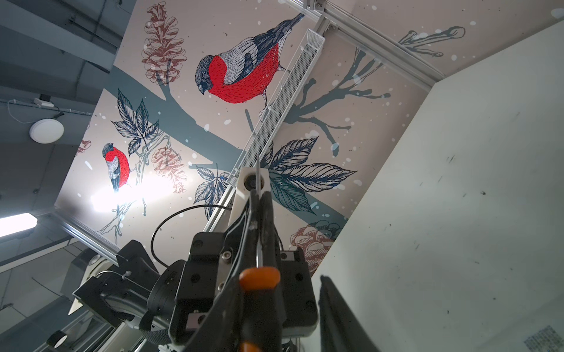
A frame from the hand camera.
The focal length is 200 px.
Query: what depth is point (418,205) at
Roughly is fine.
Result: 35 cm, roughly.
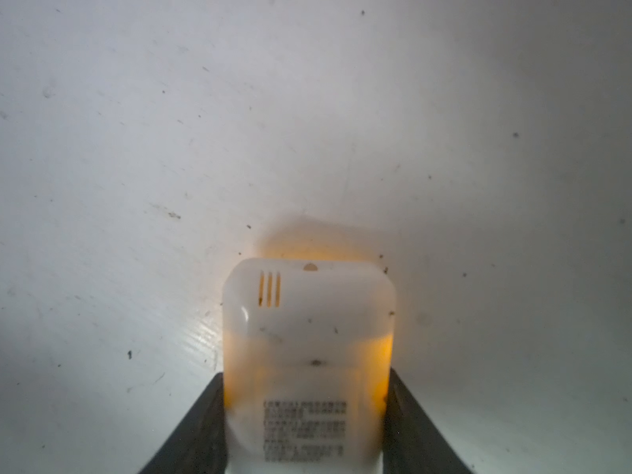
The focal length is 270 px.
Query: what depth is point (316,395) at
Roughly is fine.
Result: 7 cm, roughly.
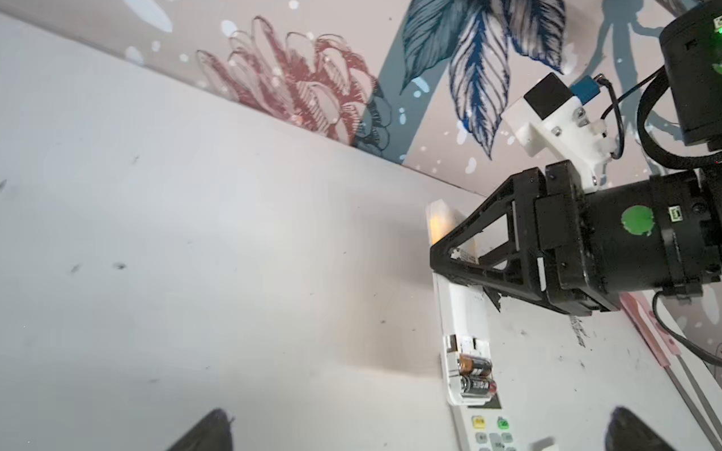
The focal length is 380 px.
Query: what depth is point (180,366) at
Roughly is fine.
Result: 27 cm, roughly.
